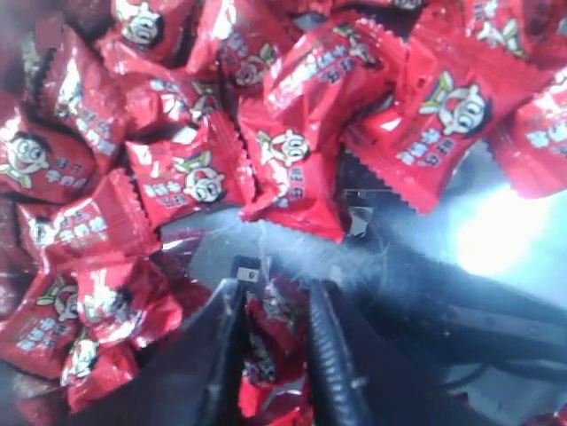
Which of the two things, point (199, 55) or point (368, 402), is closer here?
point (368, 402)

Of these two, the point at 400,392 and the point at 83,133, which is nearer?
the point at 400,392

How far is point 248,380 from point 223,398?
2.6cm

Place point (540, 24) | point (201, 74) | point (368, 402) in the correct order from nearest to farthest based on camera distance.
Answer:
point (368, 402) < point (540, 24) < point (201, 74)

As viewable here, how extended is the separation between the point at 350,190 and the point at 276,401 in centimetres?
6.5

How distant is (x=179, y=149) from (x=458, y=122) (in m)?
0.076

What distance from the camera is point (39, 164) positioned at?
0.133 metres

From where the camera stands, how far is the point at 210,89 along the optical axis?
12.6 cm

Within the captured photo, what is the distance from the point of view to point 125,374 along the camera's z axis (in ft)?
0.432

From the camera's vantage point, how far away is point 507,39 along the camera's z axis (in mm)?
99

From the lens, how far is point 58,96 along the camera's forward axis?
0.133 meters

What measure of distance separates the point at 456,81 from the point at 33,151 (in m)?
0.120

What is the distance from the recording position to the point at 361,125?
121 mm

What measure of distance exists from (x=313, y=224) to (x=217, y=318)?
0.041m

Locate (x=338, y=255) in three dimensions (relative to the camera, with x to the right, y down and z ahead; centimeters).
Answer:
(1.7, 1.8, 13.2)

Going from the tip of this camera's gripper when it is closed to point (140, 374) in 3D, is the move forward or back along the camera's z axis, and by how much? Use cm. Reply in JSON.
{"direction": "back", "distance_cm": 4.8}

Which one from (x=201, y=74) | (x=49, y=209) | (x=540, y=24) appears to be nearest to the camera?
(x=540, y=24)

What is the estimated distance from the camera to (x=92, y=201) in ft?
0.460

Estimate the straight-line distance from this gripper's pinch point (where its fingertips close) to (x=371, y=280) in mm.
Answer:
29

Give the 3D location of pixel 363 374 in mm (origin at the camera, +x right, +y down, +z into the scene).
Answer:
(14, 30, 74)

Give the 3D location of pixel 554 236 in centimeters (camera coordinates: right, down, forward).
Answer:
(7.2, 1.1, 11.6)

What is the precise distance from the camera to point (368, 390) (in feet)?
0.225

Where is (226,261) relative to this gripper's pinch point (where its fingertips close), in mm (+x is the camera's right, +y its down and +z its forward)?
(-18, -10, 21)

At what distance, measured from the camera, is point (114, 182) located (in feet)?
0.465

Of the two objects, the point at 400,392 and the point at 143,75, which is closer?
the point at 400,392

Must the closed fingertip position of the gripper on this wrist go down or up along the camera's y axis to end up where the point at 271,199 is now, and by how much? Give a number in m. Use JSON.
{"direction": "up", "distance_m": 0.031}

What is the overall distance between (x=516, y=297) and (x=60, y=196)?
13.9 centimetres
